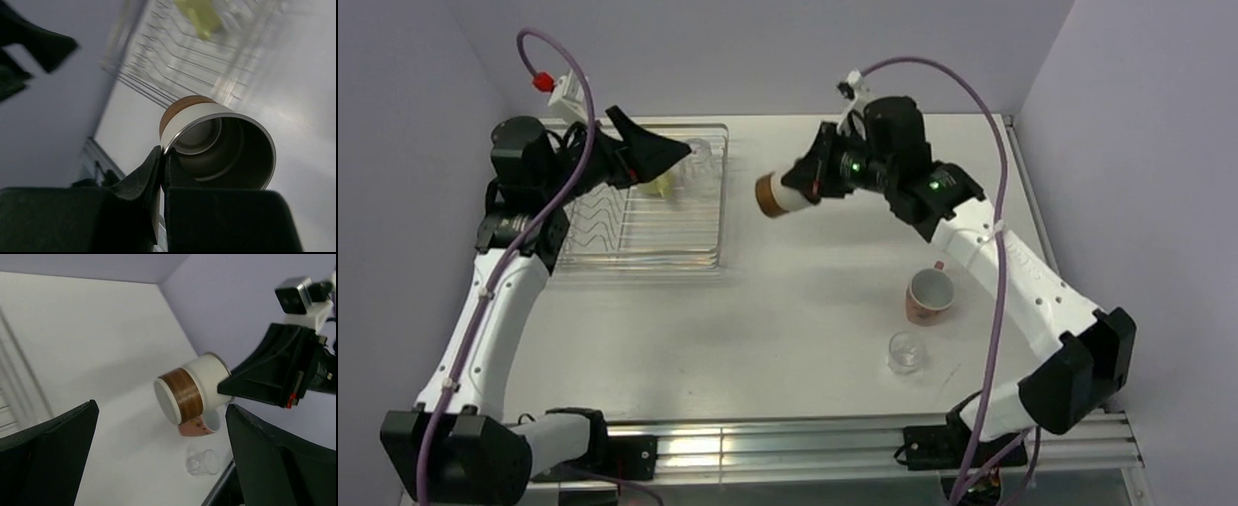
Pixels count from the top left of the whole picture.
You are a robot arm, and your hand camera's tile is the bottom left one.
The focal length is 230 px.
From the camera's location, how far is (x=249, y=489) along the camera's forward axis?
0.352ft

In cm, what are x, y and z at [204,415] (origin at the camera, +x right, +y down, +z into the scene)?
(10.2, 10.0, 64.3)

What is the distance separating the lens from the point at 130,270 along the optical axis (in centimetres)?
73.8

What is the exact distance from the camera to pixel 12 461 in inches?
2.85

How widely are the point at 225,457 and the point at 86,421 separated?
0.701m

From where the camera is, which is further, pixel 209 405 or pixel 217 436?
pixel 217 436

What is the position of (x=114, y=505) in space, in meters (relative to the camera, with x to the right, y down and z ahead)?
(-0.104, 0.246, 0.449)

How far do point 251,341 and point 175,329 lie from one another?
27.9 cm

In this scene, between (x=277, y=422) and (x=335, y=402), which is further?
(x=277, y=422)

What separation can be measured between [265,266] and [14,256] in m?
0.685

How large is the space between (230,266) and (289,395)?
25.93 inches

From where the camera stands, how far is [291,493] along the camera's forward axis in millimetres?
69

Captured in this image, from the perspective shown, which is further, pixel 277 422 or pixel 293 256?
pixel 277 422

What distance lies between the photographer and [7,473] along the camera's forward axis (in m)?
0.070

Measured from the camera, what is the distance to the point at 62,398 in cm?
46.7

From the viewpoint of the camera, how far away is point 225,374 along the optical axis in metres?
0.297

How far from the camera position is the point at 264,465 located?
0.295 ft
